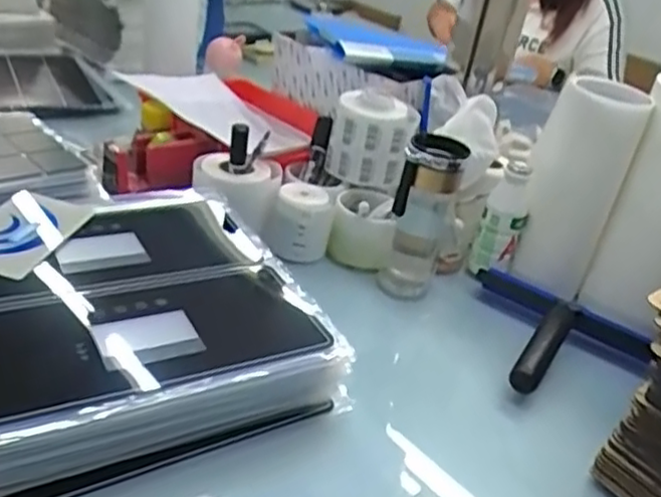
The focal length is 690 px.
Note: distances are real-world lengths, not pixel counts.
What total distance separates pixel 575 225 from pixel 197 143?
18.87 inches

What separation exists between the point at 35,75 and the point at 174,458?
0.872m

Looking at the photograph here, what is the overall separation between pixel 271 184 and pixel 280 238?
0.064 metres

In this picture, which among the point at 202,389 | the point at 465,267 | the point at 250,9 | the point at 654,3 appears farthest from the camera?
the point at 250,9

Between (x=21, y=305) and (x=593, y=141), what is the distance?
61.5 centimetres

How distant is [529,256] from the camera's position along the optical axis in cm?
85.3

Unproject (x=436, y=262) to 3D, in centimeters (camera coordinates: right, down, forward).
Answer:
(12.6, 1.6, 82.3)

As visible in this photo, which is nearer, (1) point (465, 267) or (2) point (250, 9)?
(1) point (465, 267)

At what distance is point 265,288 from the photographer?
68.7 cm

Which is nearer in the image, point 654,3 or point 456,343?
point 456,343

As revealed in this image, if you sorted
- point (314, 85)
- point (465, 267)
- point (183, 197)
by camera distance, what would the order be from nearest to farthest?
point (183, 197) < point (465, 267) < point (314, 85)

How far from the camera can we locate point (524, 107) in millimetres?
1454

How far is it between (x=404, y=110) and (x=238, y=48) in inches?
15.27

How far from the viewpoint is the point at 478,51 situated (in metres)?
0.947

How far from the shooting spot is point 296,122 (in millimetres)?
1115

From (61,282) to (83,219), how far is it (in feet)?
0.369

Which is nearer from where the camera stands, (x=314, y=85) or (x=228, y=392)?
(x=228, y=392)

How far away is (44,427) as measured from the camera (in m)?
0.456

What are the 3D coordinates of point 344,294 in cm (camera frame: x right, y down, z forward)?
(1.7, 5.8, 87.8)

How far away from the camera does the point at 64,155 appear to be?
82.6 centimetres

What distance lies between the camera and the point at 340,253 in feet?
2.714

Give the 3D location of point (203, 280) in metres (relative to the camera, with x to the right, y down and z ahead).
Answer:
(-0.119, 0.030, 0.650)

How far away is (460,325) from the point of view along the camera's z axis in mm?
920
